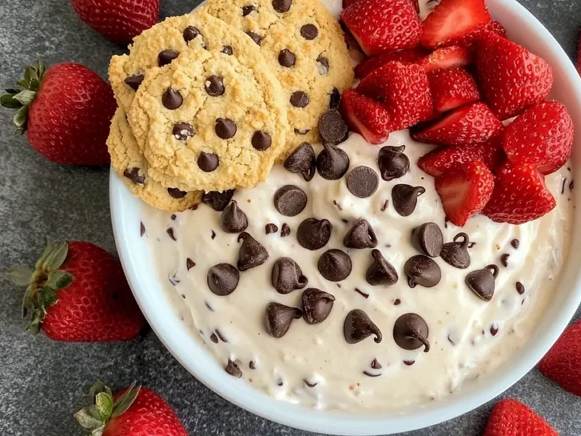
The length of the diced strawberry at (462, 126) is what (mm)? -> 27
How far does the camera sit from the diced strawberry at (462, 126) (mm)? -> 319
